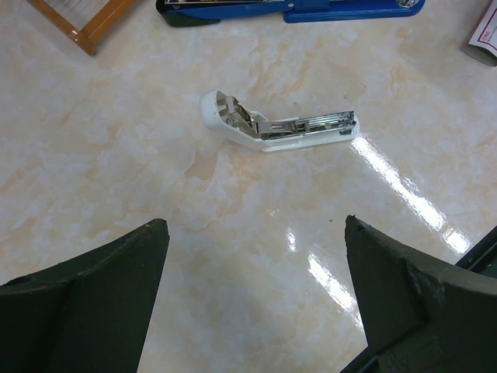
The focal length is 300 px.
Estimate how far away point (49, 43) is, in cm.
35.5
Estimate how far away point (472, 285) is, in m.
0.067
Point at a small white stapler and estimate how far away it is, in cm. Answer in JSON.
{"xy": [241, 124], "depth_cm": 24.6}
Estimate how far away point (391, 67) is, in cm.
32.5
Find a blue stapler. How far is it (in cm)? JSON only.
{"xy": [180, 13], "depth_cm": 32.5}
